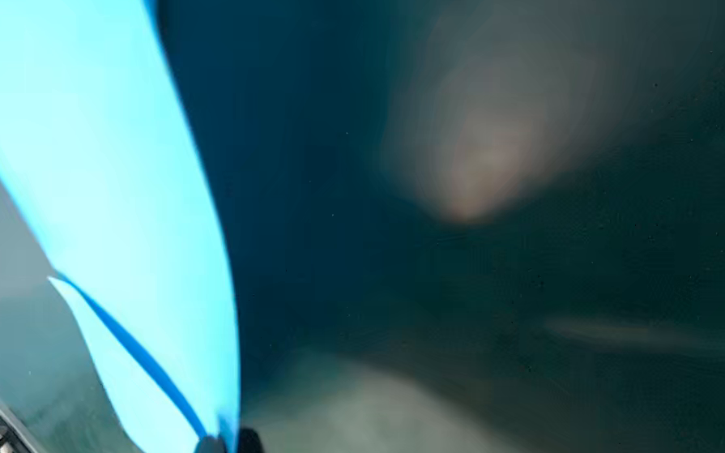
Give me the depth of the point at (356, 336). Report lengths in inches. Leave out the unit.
4.1
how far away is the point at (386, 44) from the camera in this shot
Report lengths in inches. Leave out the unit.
2.9
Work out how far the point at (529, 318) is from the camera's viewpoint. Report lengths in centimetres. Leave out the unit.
8.1
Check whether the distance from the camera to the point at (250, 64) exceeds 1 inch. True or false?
True.
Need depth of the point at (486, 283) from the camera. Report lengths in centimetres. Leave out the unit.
8.2
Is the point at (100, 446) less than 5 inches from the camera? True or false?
False.
